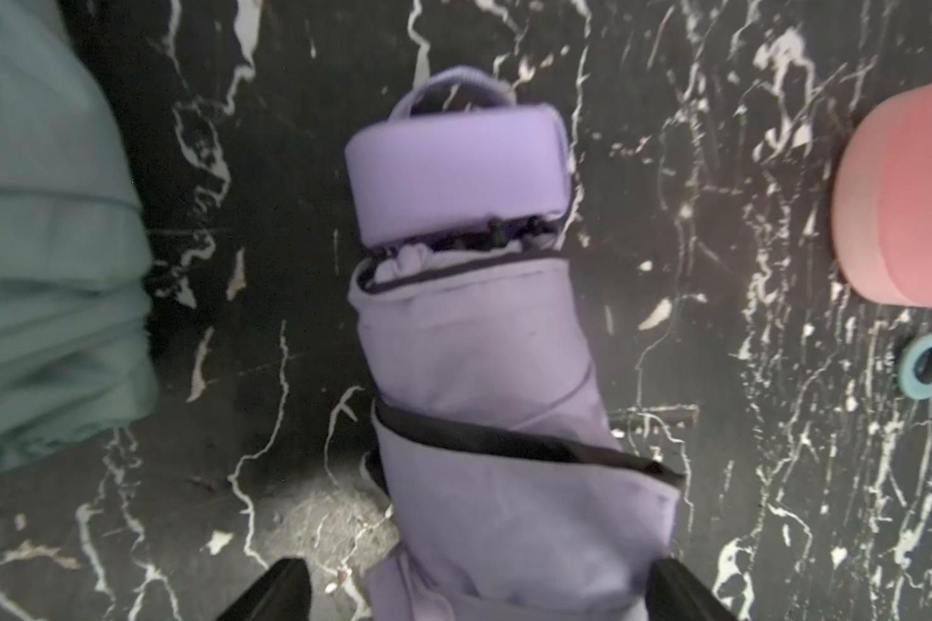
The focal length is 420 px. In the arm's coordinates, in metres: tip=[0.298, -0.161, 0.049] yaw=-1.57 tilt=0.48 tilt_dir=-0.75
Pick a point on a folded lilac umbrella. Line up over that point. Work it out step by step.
Folded lilac umbrella: at (497, 391)
Where the gripper would land: (481, 581)
Error right in the picture ~ 0.002 m
Error up in the picture ~ 0.042 m
Picture right, in the arm's axes = (cos(yaw), sin(yaw)) = (cos(-1.57), sin(-1.57)) = (0.001, -1.000)
Picture up, in the arm's axes = (-sin(yaw), cos(yaw)) = (1.000, 0.001)
Move = error right * picture right + error up * picture up = 0.002 * (0.001, -1.000) + 0.042 * (1.000, 0.001) = (0.042, -0.002) m
New position = tip + move = (0.298, -0.161) + (0.042, -0.002) = (0.340, -0.163) m
Distance to move = sqrt(0.042**2 + (-0.002)**2) = 0.042 m
Lined up before moving (within 0.02 m)? 0.042 >= 0.02, so no
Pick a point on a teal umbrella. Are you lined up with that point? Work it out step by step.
Teal umbrella: at (0, 235)
Where the gripper would land: (481, 581)
Error right in the picture ~ -0.069 m
Error up in the picture ~ 0.068 m
Picture right, in the arm's axes = (cos(yaw), sin(yaw)) = (cos(-1.57), sin(-1.57)) = (0.001, -1.000)
Picture up, in the arm's axes = (-sin(yaw), cos(yaw)) = (1.000, 0.001)
Move = error right * picture right + error up * picture up = -0.069 * (0.001, -1.000) + 0.068 * (1.000, 0.001) = (0.068, 0.069) m
New position = tip + move = (0.298, -0.161) + (0.068, 0.069) = (0.366, -0.092) m
Distance to move = sqrt(0.068**2 + 0.069**2) = 0.097 m
Lined up (within 0.02 m)? 0.097 >= 0.02, so no
